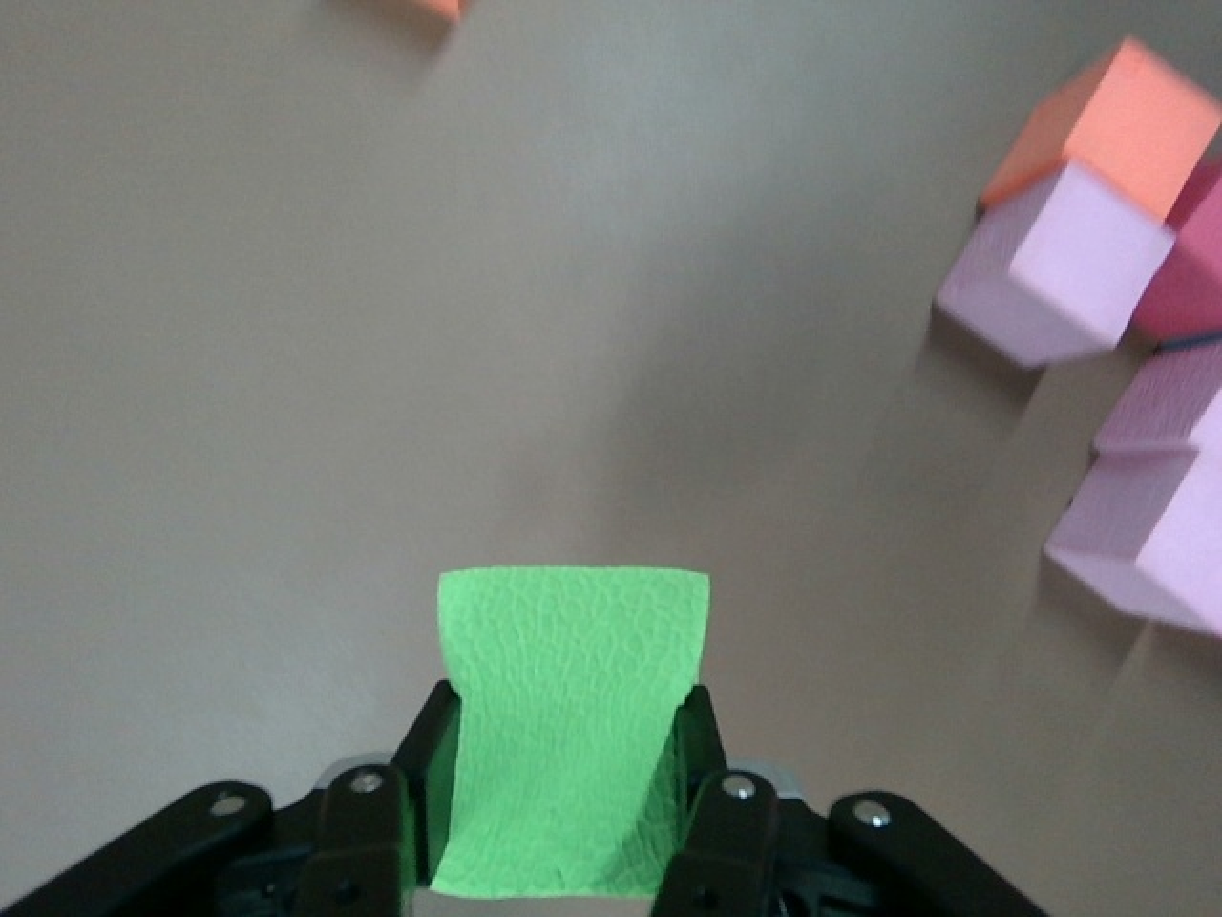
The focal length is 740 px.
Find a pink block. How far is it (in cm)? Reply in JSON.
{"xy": [1138, 533], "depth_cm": 33.8}
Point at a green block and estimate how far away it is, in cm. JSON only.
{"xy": [569, 660], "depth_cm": 15.1}
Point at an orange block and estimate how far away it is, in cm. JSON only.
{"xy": [1131, 119], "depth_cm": 32.9}
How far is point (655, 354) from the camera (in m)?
0.360
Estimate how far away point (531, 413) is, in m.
0.352
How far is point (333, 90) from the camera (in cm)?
34.0
